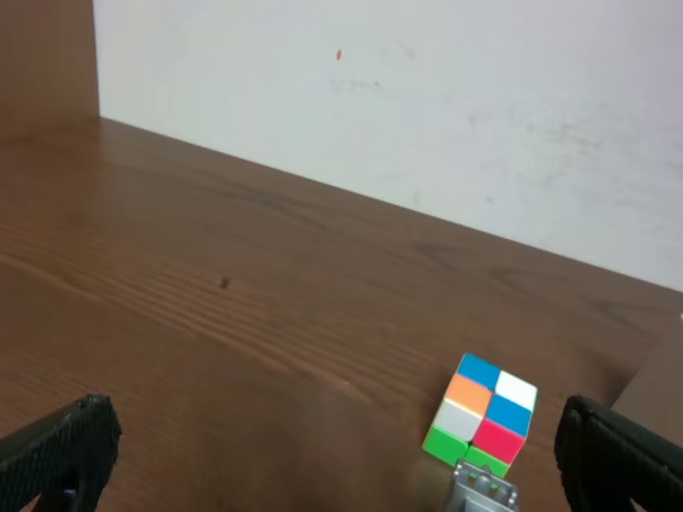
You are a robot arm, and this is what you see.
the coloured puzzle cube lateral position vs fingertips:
right: 8.9 cm
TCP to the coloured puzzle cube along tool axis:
12.9 cm
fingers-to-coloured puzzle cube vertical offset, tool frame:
down: 13.8 cm
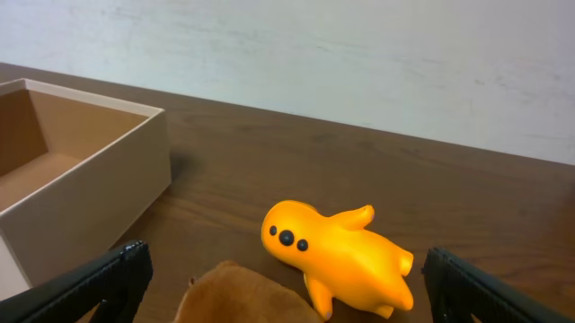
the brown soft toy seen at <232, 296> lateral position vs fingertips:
left: 3.6 cm
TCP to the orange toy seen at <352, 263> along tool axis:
10.8 cm
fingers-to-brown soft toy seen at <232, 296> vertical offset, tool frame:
down: 9.3 cm
